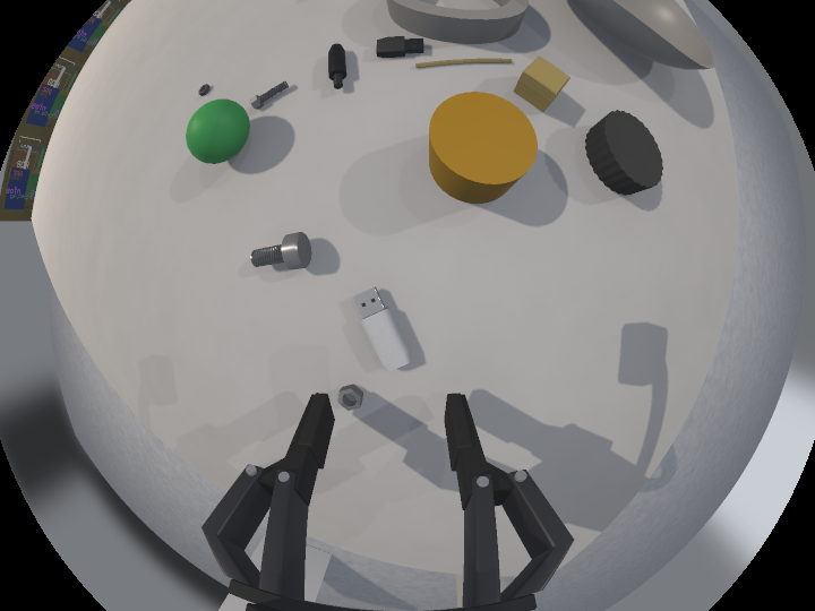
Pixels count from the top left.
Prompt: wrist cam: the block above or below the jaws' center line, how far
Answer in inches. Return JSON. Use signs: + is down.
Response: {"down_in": -6.7}

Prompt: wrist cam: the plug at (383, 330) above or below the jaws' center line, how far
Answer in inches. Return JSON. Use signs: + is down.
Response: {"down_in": -1.4}

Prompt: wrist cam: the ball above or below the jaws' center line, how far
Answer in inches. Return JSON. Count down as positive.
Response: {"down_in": -5.8}

